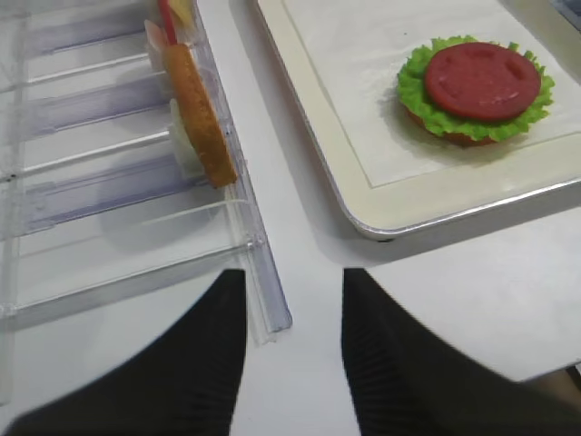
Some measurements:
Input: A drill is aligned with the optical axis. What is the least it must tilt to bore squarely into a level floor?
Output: roughly 30 degrees
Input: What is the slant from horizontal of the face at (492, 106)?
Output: roughly 3 degrees
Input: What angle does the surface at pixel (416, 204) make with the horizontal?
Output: roughly 2 degrees
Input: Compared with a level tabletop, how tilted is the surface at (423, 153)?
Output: roughly 2 degrees
